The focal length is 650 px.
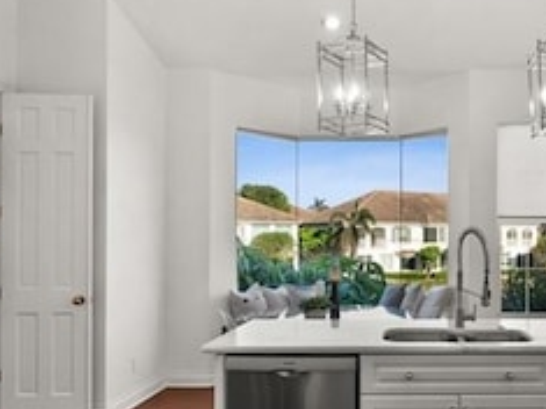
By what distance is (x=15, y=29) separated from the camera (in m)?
5.73

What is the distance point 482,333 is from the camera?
3.23 meters

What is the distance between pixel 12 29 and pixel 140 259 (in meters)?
2.07

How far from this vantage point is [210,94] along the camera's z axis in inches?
266

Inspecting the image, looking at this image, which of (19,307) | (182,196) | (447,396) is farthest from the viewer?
(182,196)

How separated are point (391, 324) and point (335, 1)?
3048 millimetres

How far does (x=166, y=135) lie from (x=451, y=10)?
9.94ft

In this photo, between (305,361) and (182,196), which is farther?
(182,196)

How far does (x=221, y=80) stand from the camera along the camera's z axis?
688 centimetres

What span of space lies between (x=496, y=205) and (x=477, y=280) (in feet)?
2.44

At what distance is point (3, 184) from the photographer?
216 inches

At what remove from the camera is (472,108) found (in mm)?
6128

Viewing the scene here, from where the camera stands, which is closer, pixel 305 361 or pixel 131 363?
pixel 305 361

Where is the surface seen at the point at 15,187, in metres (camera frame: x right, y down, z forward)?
(-1.87, -0.11, 5.48)

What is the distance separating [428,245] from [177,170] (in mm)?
2702

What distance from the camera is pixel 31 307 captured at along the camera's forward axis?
542 cm

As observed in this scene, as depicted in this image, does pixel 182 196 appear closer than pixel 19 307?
No

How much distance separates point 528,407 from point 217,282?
4.19 m

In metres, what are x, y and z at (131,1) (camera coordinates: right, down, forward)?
(-1.07, -1.64, 5.76)

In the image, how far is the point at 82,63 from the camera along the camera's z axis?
5.63 metres

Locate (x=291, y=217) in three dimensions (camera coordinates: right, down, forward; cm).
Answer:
(26, 15, 726)

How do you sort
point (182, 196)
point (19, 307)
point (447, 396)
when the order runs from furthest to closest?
1. point (182, 196)
2. point (19, 307)
3. point (447, 396)

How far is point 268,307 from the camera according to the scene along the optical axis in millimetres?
6628
